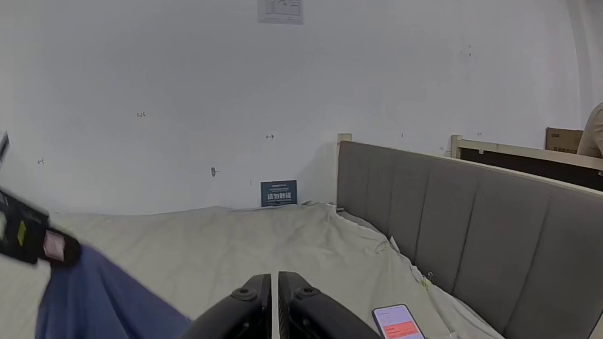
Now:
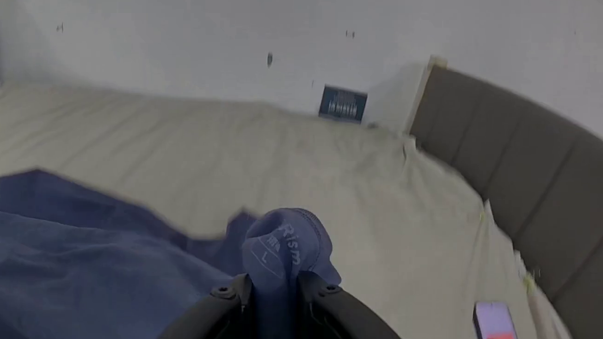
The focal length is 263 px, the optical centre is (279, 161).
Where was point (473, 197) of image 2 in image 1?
[380, 237]
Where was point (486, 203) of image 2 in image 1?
[391, 239]
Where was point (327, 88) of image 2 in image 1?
[263, 183]
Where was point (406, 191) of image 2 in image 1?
[324, 248]
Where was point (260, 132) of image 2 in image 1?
[214, 232]
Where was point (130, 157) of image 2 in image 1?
[126, 264]
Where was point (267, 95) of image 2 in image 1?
[217, 200]
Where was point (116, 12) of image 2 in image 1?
[87, 149]
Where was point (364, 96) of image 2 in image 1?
[294, 182]
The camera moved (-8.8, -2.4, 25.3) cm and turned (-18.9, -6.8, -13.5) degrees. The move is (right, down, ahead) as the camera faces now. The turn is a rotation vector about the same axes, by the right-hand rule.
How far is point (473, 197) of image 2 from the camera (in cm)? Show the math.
Same point in image 1: (380, 237)
Lens distortion: too large to triangulate
Estimated depth ≈ 49.4 cm
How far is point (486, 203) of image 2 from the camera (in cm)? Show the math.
Same point in image 1: (391, 239)
Lens distortion: too large to triangulate
Estimated depth ≈ 47.2 cm
